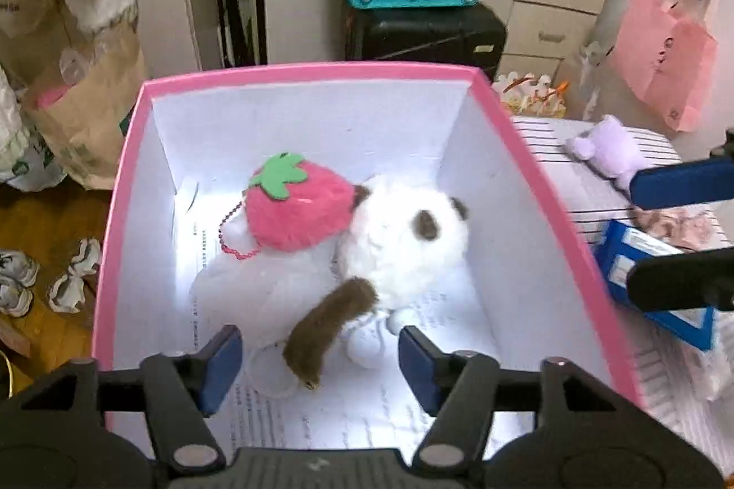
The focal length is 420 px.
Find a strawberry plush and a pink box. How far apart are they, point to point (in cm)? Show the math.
Strawberry plush: pixel (297, 210), depth ≈ 20.5 cm
Pink box: pixel (109, 250), depth ≈ 15.3 cm
Difference in the image plane ≈ 7.5 cm
Depth difference = 20.5 − 15.3 = 5.2 cm
Distance = √(difference in the image plane² + depth difference²) = √(7.5² + 5.2²) = 9.1 cm
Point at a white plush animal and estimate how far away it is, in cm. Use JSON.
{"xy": [401, 238], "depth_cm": 21.0}
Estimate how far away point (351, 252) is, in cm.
21.7
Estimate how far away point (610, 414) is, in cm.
6.1
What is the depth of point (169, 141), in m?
0.247
